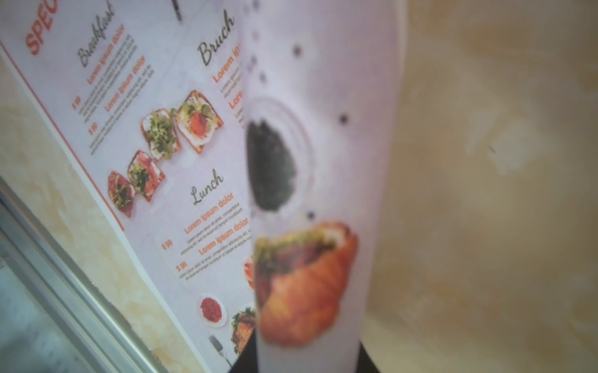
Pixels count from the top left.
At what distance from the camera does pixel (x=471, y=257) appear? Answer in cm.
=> Maybe 8.2 cm.
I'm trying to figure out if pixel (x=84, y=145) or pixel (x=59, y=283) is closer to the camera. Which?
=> Pixel (x=84, y=145) is nearer the lens.
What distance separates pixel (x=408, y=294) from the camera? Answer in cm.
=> It's roughly 9.2 cm from the lens.
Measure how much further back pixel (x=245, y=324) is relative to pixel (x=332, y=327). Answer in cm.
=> Roughly 5.8 cm.
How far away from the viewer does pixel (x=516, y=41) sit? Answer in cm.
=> Maybe 6.6 cm.
